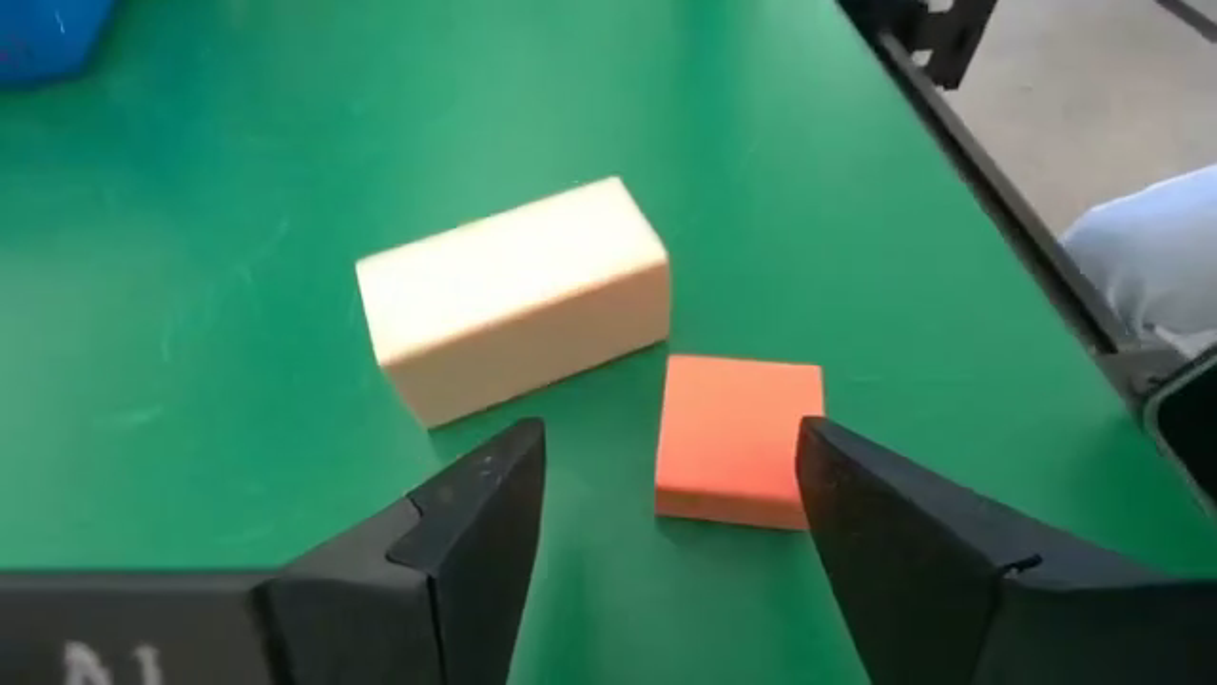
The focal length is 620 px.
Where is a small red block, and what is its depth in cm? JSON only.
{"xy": [740, 442], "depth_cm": 11.3}
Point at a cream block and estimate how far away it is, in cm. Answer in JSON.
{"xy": [514, 295], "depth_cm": 12.1}
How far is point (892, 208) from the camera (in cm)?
16.9
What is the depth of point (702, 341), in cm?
14.9
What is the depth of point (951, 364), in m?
0.140
